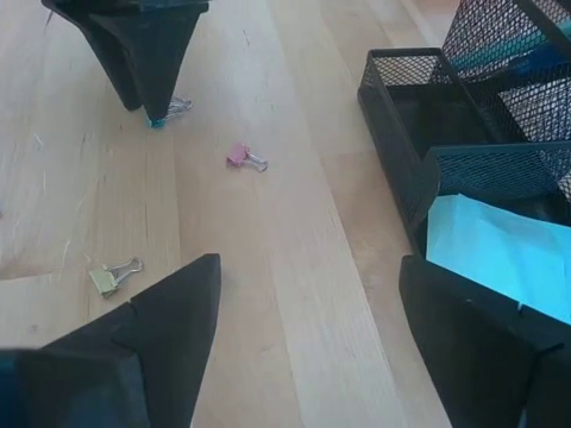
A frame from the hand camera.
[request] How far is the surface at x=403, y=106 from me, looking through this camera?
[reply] I'd say 282 mm.
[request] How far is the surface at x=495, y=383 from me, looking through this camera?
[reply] I'd say 68 mm.
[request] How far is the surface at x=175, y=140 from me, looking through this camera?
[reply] I'd say 258 mm.
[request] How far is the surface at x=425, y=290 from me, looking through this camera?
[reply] I'd say 92 mm.
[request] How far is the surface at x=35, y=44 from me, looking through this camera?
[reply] I'd say 308 mm.
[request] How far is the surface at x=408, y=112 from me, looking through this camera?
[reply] I'd say 280 mm.
